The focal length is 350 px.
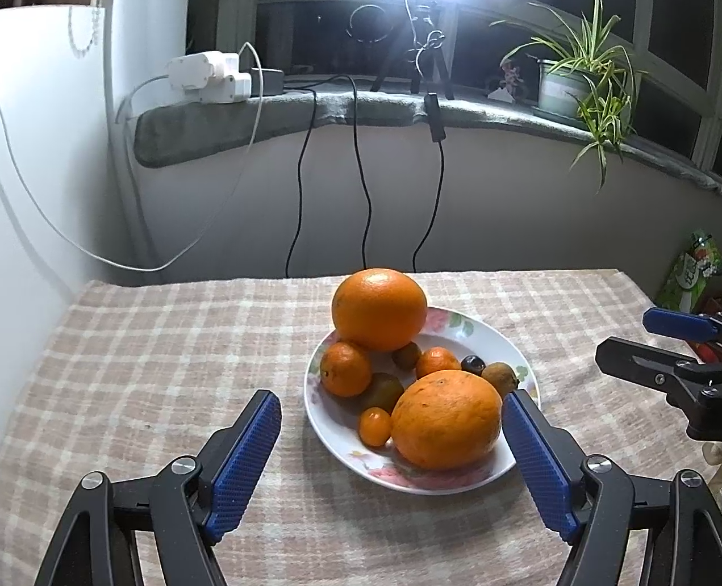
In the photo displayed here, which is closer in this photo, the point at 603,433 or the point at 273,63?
the point at 603,433

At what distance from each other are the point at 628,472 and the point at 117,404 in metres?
0.438

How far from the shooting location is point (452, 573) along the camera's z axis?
155 mm

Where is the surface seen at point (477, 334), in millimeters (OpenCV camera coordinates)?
(103, 37, 297)

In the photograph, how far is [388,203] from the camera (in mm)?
503

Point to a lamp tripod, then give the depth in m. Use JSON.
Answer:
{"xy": [421, 64], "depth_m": 0.422}

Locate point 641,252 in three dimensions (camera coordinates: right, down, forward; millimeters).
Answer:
(625, -96, 594)

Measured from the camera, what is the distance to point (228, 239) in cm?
52.2

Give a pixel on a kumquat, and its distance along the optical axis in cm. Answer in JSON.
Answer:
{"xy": [374, 425], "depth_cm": 22.1}

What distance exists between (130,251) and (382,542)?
22.71 inches

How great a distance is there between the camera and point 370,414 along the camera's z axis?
227mm

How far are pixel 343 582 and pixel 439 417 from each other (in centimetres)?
12.0

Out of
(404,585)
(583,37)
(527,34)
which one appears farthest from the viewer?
(527,34)

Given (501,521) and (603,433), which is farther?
(603,433)

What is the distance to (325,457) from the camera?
229 mm

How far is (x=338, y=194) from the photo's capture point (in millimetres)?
490

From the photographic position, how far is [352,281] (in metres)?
0.254

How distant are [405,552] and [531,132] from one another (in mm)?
542

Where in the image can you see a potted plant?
(586, 78)

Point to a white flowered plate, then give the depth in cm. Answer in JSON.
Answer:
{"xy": [455, 484], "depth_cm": 18.3}

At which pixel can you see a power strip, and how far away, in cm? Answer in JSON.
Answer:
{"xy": [211, 78], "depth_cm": 35.8}

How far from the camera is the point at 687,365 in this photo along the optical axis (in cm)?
9.5
